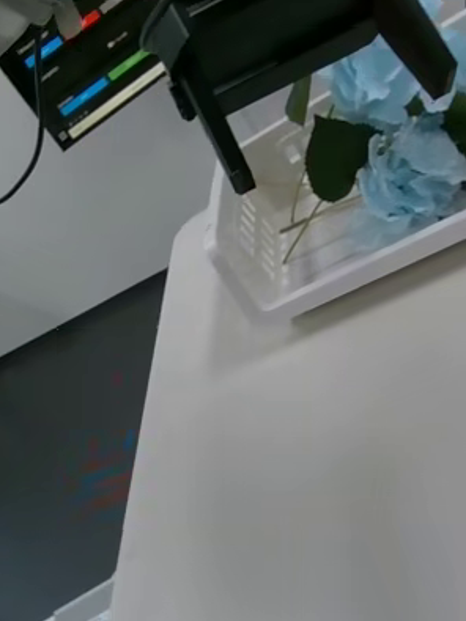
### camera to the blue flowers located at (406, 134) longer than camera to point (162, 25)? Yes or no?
yes

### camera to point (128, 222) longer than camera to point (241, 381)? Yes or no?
yes

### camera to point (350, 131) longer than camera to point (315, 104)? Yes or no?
no

